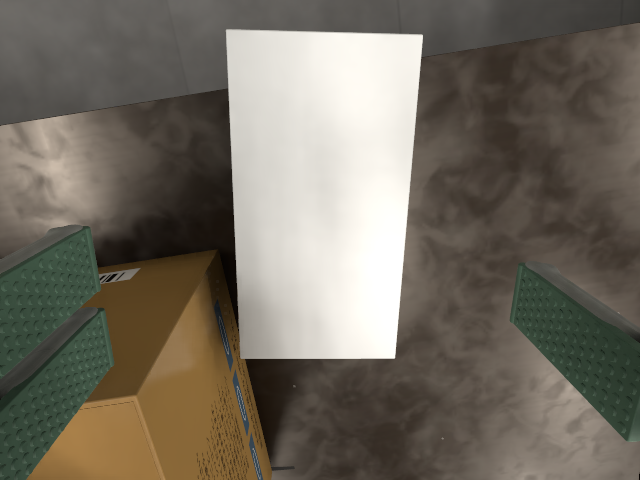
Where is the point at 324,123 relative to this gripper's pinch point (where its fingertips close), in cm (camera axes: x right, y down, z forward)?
(0.6, -9.7, 10.5)

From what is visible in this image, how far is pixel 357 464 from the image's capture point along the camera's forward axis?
471mm

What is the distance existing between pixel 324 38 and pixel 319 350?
218 millimetres

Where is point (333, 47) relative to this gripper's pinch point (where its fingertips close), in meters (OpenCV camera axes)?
(0.012, -0.140, 0.090)

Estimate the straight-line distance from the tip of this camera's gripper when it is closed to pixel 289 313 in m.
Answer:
0.152

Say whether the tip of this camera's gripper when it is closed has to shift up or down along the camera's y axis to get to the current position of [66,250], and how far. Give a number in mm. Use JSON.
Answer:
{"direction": "up", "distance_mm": 19}

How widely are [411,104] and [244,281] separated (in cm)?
16.6

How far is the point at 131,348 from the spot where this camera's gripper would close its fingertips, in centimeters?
12.7

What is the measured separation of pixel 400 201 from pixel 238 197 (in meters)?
0.110

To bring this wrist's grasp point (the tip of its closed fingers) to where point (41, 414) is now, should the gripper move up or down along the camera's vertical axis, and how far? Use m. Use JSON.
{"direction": "down", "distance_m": 0.031}

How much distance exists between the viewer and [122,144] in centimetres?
35.7

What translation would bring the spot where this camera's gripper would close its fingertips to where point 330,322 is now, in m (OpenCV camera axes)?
(0.011, 0.040, 0.150)

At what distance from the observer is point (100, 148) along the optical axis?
357 millimetres

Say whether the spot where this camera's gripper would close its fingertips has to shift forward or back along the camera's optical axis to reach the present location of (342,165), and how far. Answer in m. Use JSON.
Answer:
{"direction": "forward", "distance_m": 0.113}

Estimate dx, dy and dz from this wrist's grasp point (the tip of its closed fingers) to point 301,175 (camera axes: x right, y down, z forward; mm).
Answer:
(-9, -65, 115)

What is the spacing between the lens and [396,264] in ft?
1.022

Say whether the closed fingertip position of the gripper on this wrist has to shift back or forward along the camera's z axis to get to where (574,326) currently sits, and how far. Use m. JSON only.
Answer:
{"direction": "back", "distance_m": 0.037}

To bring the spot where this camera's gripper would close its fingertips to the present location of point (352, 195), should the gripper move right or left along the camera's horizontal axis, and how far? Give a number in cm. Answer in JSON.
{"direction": "right", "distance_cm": 2.6}

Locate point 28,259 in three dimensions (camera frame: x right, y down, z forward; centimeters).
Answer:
(-8.7, 0.6, 12.9)

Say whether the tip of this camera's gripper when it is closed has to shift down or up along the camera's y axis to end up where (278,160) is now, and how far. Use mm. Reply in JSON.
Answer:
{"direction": "up", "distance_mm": 74}
